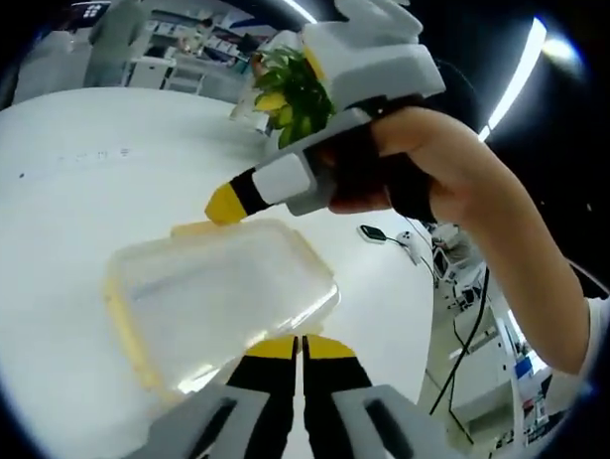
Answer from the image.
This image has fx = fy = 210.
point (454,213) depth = 0.098 meters
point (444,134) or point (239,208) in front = point (444,134)
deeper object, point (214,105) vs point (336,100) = point (214,105)
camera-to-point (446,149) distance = 0.074 meters
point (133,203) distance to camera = 0.191 meters
